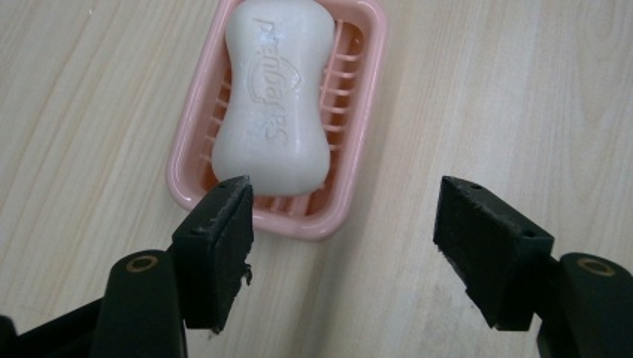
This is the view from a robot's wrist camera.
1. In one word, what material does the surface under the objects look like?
Wood
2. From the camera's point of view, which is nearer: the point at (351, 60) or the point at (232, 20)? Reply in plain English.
For the point at (351, 60) versus the point at (232, 20), closer to the camera is the point at (232, 20).
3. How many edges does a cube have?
Twelve edges
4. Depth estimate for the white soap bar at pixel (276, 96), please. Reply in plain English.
The white soap bar at pixel (276, 96) is at a depth of 13.3 centimetres.
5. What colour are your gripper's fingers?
My gripper's fingers are black.
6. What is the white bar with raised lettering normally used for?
Washing hands or body
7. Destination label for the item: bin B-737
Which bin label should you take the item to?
Bin B-737
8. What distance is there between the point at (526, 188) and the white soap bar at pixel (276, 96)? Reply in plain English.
Between the point at (526, 188) and the white soap bar at pixel (276, 96), the distance is 13.8 centimetres.
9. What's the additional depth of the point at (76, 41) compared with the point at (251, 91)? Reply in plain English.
The range offset of the point at (76, 41) beyond the point at (251, 91) is 6.2 centimetres.
